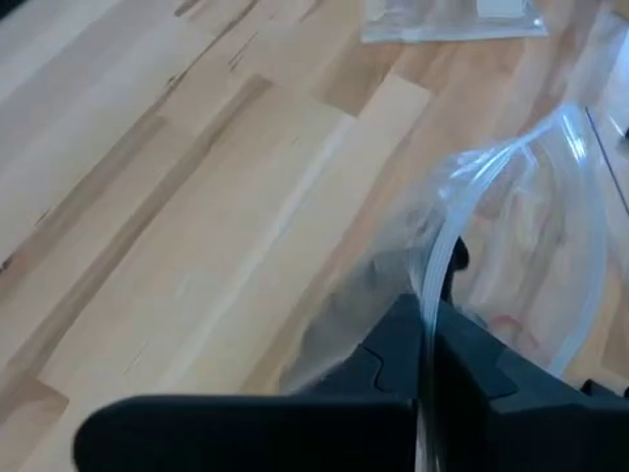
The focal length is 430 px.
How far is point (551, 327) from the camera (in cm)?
26.8
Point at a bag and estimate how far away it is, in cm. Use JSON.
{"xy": [399, 20], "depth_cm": 35.9}
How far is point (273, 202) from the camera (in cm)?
28.4
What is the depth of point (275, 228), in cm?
27.8
